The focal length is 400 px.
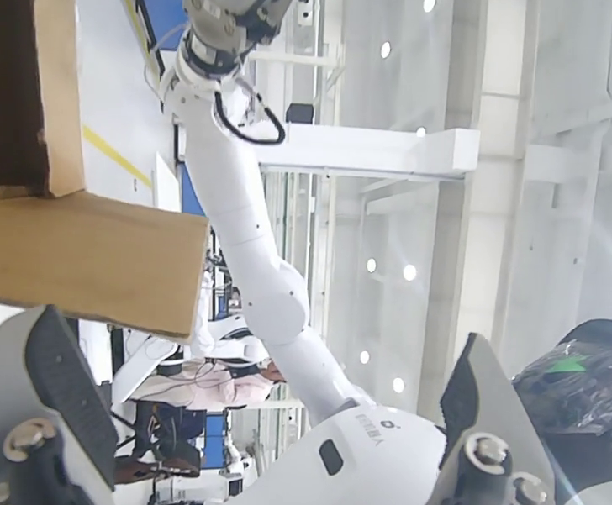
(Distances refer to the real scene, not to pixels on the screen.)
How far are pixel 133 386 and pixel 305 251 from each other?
5.345 metres

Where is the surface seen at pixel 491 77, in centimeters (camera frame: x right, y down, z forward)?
(207.6, -195.9, 501.8)

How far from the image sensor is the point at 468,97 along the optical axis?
17.599ft

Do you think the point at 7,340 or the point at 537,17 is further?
the point at 537,17

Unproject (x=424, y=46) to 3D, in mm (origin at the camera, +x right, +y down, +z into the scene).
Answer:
(1551, -2706, 5881)

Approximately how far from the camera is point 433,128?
5738 millimetres

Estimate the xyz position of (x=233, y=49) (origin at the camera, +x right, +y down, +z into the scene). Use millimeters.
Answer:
(-73, -199, 421)

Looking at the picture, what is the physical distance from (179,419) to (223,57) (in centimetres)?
271.2

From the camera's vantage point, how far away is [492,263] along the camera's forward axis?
524.7cm

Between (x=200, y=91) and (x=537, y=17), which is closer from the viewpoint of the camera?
(x=200, y=91)

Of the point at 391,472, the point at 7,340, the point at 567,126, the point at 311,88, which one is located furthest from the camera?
the point at 311,88

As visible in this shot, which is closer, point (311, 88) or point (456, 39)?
point (456, 39)

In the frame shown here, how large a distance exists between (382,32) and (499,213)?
3255mm

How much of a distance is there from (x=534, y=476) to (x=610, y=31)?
5371 mm

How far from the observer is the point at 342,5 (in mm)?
6343

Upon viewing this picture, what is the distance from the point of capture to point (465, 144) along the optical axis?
519.2cm

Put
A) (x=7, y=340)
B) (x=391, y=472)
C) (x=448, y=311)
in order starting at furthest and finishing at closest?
(x=448, y=311), (x=391, y=472), (x=7, y=340)

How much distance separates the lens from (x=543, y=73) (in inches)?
193.33

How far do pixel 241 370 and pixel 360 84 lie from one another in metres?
5.566

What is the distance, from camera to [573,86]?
179.87 inches

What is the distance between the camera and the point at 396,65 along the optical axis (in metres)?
6.306

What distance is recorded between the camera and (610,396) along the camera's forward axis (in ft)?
1.501

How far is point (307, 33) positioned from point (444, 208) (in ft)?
10.970
